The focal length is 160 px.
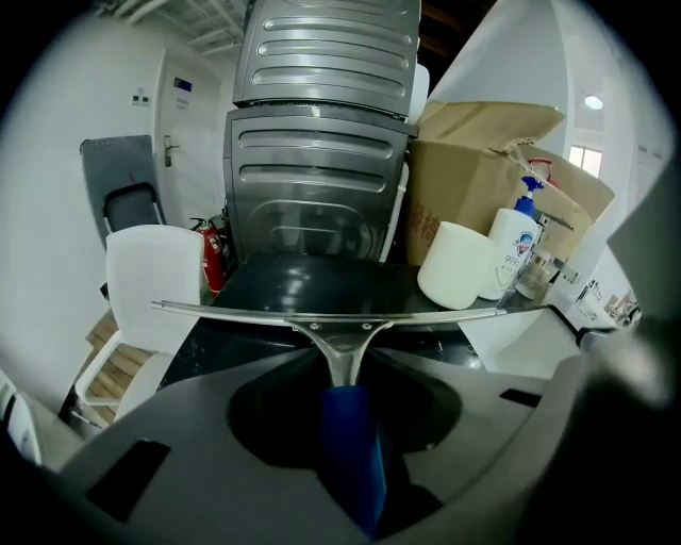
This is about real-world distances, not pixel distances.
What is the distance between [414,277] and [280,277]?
0.642ft

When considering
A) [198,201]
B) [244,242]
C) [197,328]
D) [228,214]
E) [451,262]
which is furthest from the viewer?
[198,201]

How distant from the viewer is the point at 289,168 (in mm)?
392

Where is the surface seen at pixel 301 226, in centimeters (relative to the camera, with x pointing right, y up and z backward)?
(-12.4, 14.7, -49.3)

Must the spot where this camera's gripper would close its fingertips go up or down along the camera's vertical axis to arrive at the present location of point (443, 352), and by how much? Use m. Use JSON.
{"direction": "down", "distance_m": 0.027}

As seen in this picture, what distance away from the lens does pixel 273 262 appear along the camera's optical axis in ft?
0.761

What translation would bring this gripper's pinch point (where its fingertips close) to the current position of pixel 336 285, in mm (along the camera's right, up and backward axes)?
(-12, 39, -59)

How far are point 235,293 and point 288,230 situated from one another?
14.43 inches

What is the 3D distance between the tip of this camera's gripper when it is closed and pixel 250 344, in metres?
0.089

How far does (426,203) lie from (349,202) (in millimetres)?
229

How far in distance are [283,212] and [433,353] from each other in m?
0.499

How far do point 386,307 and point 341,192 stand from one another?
385 millimetres

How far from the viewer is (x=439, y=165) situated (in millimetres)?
336

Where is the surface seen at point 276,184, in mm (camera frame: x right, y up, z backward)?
(-187, 254, -415)

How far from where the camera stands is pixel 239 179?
0.393 m

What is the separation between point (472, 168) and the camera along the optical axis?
0.787ft

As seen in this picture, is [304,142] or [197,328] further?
[304,142]

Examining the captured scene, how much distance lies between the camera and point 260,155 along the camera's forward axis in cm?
36.2

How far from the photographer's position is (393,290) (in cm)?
20.6

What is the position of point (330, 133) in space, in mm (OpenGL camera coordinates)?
(-27, 364, -345)

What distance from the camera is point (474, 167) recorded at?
0.237 m

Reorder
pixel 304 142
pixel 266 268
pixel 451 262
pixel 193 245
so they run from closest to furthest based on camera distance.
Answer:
pixel 451 262
pixel 266 268
pixel 193 245
pixel 304 142

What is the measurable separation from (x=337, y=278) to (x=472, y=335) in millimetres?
178

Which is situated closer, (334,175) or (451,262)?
(451,262)

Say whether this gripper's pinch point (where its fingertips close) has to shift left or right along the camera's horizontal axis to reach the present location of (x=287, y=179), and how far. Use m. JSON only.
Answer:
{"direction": "left", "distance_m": 0.158}

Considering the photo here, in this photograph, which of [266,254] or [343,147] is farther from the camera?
[343,147]

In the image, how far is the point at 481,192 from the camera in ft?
0.791
